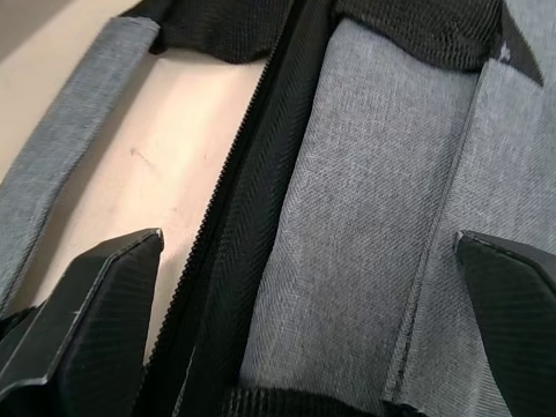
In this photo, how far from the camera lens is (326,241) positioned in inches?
4.13

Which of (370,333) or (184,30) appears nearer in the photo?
(370,333)

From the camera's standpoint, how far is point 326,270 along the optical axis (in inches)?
4.04

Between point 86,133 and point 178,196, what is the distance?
0.029 meters

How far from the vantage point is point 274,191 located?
107 millimetres

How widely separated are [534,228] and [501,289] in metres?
0.039

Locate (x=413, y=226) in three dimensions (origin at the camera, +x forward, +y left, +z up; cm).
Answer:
(10.9, -3.2, -0.4)

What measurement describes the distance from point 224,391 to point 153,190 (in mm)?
58

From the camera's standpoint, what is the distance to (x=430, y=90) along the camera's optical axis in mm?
124

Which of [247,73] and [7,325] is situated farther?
[247,73]

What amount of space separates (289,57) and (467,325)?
0.263ft

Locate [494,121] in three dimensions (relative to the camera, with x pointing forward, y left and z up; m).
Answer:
(0.119, -0.057, 0.023)

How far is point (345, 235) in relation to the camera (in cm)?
10.6

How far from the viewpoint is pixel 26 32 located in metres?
0.136

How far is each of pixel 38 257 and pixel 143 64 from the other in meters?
0.065

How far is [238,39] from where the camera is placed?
0.451ft

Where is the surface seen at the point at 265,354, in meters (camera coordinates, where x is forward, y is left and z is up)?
(0.095, 0.003, -0.031)

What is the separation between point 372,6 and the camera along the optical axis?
0.128 m

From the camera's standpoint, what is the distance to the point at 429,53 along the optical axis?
0.124 m

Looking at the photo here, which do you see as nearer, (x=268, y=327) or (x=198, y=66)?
(x=268, y=327)

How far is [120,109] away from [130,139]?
0.035 ft
